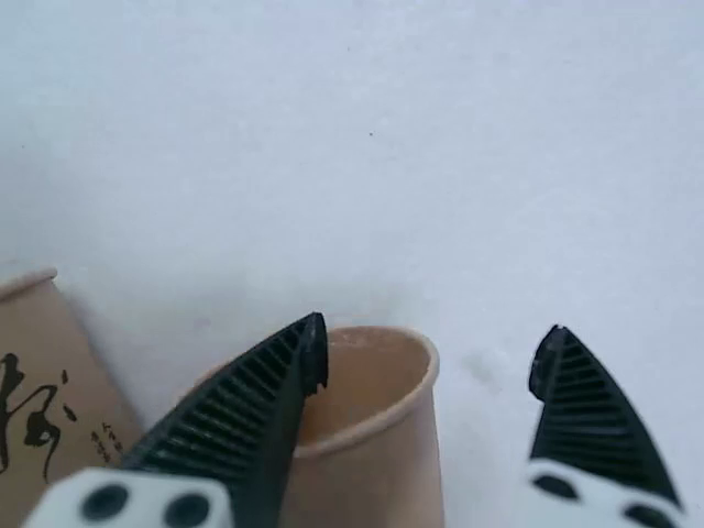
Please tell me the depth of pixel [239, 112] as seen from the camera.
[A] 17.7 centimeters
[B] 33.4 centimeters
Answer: [A]
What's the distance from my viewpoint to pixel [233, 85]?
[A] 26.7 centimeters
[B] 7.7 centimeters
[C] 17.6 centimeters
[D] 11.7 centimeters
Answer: [C]
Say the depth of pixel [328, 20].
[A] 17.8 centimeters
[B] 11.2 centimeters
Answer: [A]
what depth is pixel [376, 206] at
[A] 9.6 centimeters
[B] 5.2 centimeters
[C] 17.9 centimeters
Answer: [C]
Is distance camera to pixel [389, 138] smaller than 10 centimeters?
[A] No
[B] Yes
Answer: [A]
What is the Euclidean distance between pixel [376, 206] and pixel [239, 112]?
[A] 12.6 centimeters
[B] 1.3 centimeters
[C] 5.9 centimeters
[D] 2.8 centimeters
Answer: [C]
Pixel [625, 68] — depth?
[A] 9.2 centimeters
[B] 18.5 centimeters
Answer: [B]
